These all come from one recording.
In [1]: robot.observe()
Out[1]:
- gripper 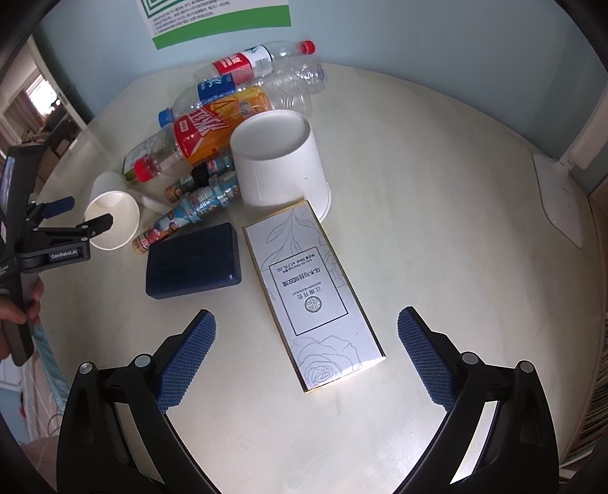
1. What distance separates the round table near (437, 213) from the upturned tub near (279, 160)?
0.158 meters.
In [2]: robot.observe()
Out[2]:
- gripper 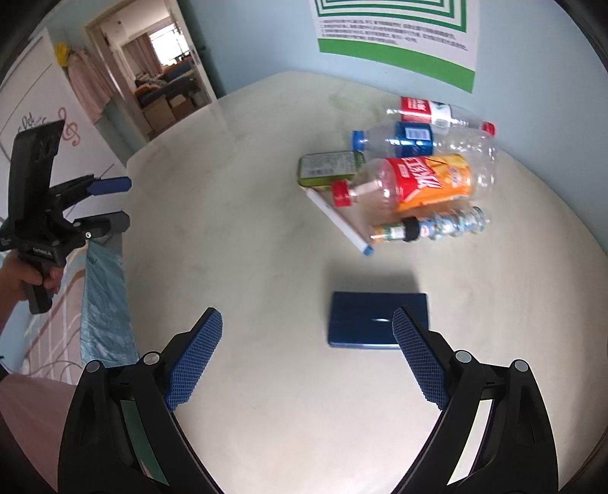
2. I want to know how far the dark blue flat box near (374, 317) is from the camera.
0.190 meters.
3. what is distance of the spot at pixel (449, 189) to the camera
0.216 meters.
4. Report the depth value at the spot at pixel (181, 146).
0.492 meters.
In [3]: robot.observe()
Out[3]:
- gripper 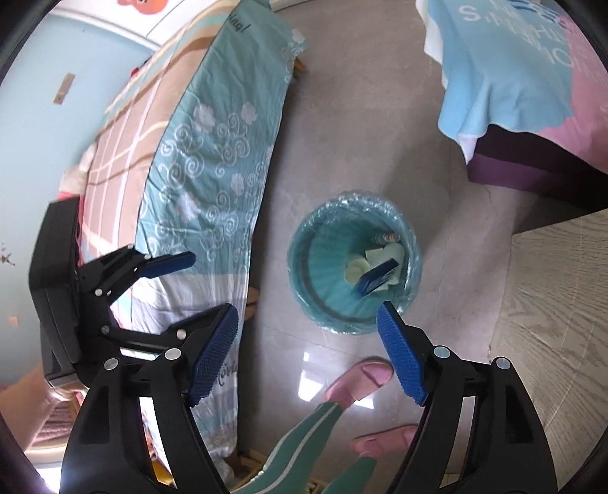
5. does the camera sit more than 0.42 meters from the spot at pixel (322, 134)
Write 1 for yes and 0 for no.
1
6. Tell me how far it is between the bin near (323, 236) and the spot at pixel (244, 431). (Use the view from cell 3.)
1.032 meters.
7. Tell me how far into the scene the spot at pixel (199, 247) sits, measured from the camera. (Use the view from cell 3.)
0.499 meters.
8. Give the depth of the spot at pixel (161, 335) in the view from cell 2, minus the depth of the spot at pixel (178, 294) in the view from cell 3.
-0.230 meters.
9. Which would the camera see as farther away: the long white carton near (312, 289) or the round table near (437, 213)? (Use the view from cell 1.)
The round table.
